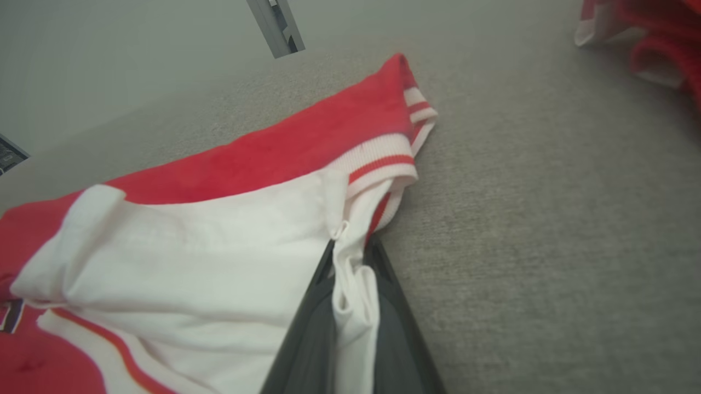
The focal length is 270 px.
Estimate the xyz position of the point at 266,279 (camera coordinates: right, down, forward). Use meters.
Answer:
(-0.029, 0.021, 0.094)

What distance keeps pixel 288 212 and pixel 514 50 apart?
0.161m

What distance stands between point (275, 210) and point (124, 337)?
0.072m

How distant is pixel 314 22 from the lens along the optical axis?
0.526m

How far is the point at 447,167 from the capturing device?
11.1 cm

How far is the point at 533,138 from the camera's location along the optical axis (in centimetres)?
10.8

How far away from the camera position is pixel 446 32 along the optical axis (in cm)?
19.7

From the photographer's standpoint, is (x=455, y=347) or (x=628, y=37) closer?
(x=455, y=347)

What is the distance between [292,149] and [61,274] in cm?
10.6

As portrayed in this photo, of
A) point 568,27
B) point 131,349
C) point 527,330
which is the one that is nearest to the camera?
point 527,330

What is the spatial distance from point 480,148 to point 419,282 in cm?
6.5

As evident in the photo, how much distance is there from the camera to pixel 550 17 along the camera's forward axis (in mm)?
171

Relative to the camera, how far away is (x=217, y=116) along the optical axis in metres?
0.216

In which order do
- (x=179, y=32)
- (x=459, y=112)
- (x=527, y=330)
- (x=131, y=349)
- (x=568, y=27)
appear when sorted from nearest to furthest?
(x=527, y=330), (x=131, y=349), (x=459, y=112), (x=568, y=27), (x=179, y=32)

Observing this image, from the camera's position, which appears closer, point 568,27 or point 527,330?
point 527,330

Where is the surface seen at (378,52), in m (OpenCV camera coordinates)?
(0.023, -0.129, 0.208)

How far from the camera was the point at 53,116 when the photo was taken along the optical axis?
0.729m

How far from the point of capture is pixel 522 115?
117mm

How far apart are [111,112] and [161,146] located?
0.738m

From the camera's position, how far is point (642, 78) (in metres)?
0.112

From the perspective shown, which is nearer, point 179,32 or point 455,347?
point 455,347

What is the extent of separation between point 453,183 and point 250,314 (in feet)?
0.288

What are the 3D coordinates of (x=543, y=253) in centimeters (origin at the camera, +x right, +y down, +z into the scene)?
(5.9, 1.1, 8.1)
